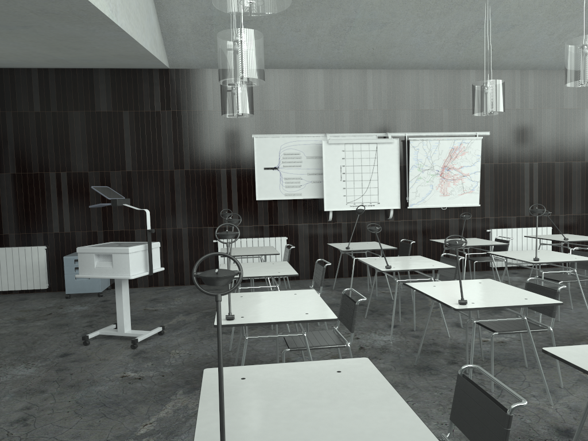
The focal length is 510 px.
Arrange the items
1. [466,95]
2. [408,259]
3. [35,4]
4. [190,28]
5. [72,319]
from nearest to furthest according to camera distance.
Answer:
[35,4]
[408,259]
[72,319]
[190,28]
[466,95]

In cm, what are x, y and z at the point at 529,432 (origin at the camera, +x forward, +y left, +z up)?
(287, -133, -120)

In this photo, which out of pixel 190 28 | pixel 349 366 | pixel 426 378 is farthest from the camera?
pixel 190 28

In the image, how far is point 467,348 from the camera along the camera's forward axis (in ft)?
12.3

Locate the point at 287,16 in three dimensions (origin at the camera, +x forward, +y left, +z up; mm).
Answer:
(6566, 78, 2632)

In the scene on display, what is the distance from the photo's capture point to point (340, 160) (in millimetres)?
7704

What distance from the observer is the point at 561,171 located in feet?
27.6

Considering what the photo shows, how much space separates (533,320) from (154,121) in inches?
231

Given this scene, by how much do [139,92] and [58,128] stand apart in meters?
1.27

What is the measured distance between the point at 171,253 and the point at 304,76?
3.38m

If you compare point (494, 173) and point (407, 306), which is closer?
point (407, 306)

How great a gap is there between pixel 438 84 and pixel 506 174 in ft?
5.99

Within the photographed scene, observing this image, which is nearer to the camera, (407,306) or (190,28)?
(407,306)

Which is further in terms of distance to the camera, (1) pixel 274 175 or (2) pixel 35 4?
(1) pixel 274 175

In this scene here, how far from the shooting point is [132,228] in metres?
7.58

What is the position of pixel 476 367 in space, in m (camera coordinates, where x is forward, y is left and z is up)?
(1.94, -0.70, -0.56)

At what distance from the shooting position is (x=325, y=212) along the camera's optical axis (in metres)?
7.94

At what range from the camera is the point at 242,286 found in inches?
298

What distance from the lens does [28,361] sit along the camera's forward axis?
14.2 feet

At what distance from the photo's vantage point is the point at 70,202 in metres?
7.45

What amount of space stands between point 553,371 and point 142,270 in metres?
3.52

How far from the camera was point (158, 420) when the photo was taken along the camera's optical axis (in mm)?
3151

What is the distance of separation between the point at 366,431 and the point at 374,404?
0.64 ft
